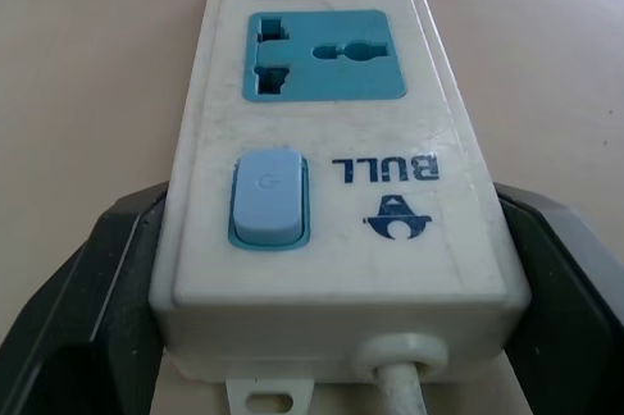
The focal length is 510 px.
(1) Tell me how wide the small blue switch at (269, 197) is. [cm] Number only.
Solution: 1.2
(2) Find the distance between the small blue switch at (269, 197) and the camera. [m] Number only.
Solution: 0.081
